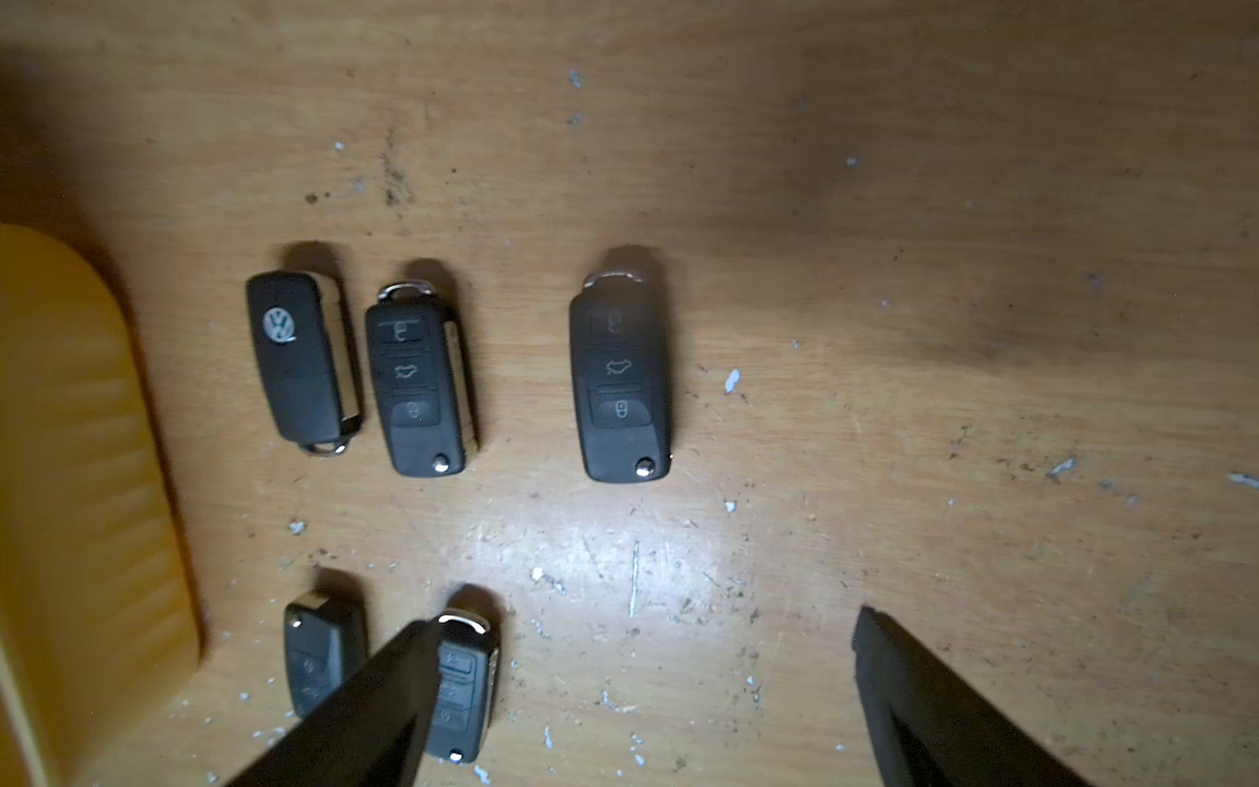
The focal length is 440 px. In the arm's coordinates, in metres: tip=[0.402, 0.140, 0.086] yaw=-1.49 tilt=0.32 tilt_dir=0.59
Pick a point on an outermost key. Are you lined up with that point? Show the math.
Outermost key: at (621, 381)
Going straight down, the gripper lands at: (670, 493)
Gap right in the image ≈ -0.016 m
Gap up in the image ≈ 0.043 m
Image right, in the arm's axes = (cos(yaw), sin(yaw)) = (cos(-1.49), sin(-1.49)) = (0.081, -0.997)
Image up, in the arm's axes = (-sin(yaw), cos(yaw)) = (0.997, 0.081)
Move = gap right × image right + gap up × image up = -0.016 × (0.081, -0.997) + 0.043 × (0.997, 0.081) = (0.042, 0.019) m
New position = tip + move = (0.402, 0.140) + (0.042, 0.019) = (0.444, 0.159) m
Distance to move = √(0.042² + 0.019²) = 0.046 m
Lined up (within 0.02 m)? 0.046 ≥ 0.02, so no
